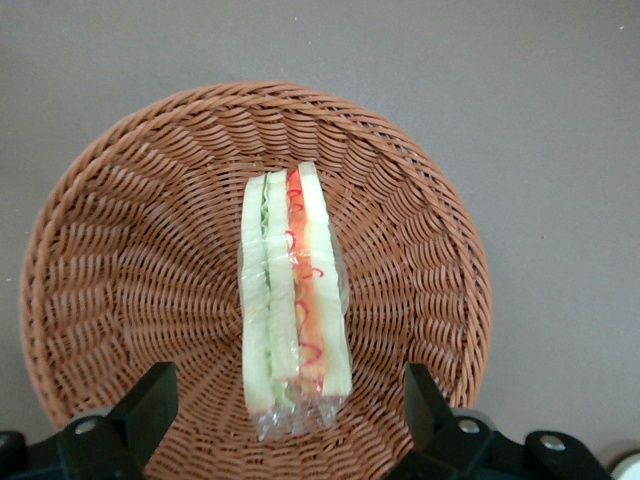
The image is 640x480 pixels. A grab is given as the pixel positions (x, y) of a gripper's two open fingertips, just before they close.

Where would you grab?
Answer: [[229, 317], [361, 301]]

